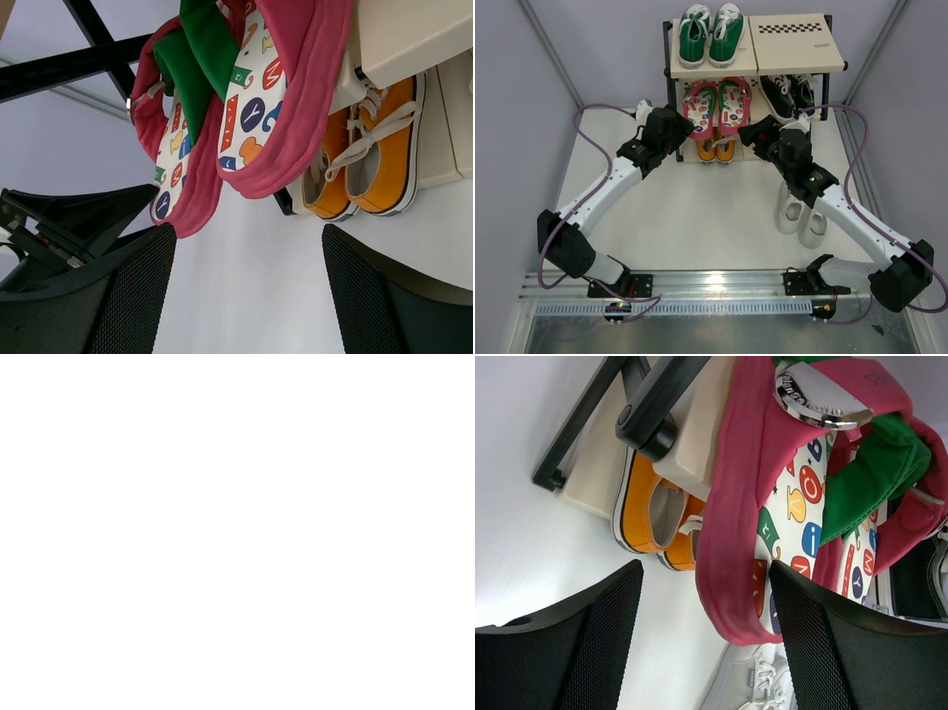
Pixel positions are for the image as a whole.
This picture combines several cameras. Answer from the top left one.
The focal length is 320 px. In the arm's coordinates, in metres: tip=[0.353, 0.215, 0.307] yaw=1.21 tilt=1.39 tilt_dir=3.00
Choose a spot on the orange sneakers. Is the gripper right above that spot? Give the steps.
Orange sneakers: pixel (373, 154)
Spot straight below the gripper: (464, 287)
Offset right in the image ≈ -0.036 m
Offset up in the image ≈ 0.147 m
Image right, in the arm's axes = (cos(yaw), sin(yaw)) = (cos(1.21), sin(1.21)) = (0.353, 0.936)
Image up, in the arm's axes = (-sin(yaw), cos(yaw)) = (-0.936, 0.353)
Move = offset right × image right + offset up × image up = -0.036 × (0.353, 0.936) + 0.147 × (-0.936, 0.353) = (-0.150, 0.018) m
Goal = tip + move = (0.353, 0.215) + (-0.150, 0.018) = (0.203, 0.233) m
Distance to move = √((-0.150)² + 0.018²) = 0.151 m
Lined up (within 0.02 m)? 0.151 ≥ 0.02, so no
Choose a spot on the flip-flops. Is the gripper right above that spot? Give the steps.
Flip-flops: pixel (276, 105)
Spot straight below the gripper: (464, 287)
Offset right in the image ≈ 0.002 m
Offset up in the image ≈ 0.084 m
Image right, in the arm's axes = (cos(yaw), sin(yaw)) = (cos(1.21), sin(1.21)) = (0.353, 0.936)
Image up, in the arm's axes = (-sin(yaw), cos(yaw)) = (-0.936, 0.353)
Move = offset right × image right + offset up × image up = 0.002 × (0.353, 0.936) + 0.084 × (-0.936, 0.353) = (-0.078, 0.032) m
Goal = tip + move = (0.353, 0.215) + (-0.078, 0.032) = (0.275, 0.247) m
Distance to move = √((-0.078)² + 0.032²) = 0.084 m
Lined up (within 0.02 m)? 0.084 ≥ 0.02, so no
